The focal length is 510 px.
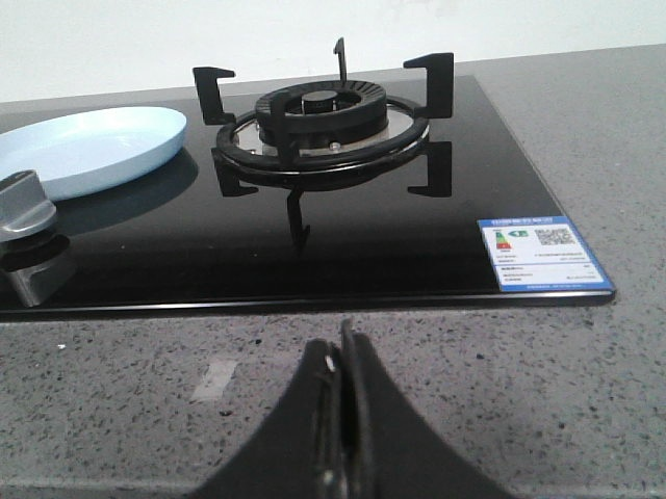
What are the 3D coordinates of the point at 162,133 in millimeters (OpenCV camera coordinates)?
(-144, -90, 444)

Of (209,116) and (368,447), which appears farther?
(209,116)

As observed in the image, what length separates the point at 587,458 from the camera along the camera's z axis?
15.9 cm

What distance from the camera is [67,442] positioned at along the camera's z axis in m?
0.186

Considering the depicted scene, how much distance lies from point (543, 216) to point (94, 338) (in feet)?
0.770

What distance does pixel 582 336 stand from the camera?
0.675 ft

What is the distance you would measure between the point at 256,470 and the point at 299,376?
2.7cm

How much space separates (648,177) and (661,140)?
70mm

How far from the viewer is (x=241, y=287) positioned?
25.1 centimetres

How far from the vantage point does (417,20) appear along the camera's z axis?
0.646m

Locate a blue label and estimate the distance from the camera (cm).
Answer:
[540,253], 24.7 cm

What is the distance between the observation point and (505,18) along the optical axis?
25.06 inches

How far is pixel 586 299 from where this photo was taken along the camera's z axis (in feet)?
0.721

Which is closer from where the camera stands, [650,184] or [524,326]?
[524,326]

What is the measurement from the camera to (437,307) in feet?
0.748

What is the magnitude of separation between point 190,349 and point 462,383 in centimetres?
11.4

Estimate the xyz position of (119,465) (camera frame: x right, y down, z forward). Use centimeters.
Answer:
(-7.1, 7.7, 17.5)

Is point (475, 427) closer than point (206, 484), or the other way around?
point (206, 484)
